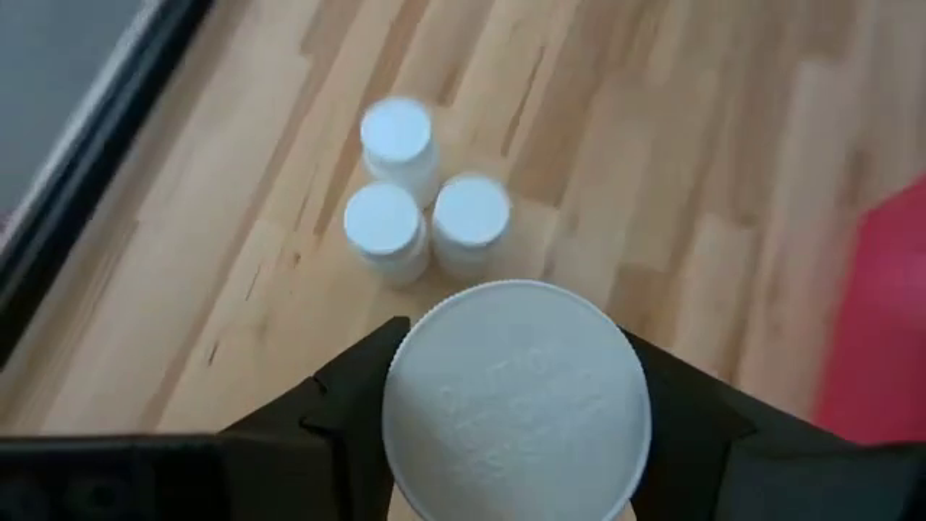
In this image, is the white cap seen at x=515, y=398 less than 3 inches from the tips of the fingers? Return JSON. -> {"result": true}
